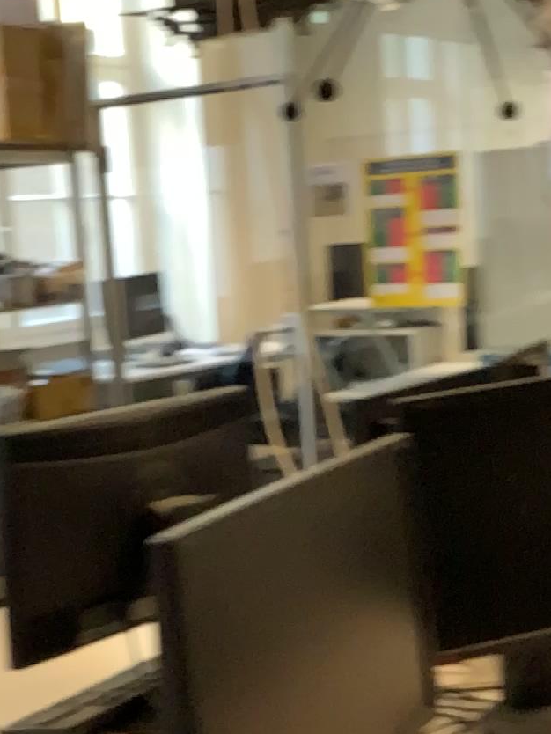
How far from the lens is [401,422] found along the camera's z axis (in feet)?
6.11

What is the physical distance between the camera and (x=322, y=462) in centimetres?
160

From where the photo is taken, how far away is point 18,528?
6.78ft

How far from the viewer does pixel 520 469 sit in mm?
1954

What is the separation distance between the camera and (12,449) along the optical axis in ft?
6.74

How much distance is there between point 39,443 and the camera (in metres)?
2.08
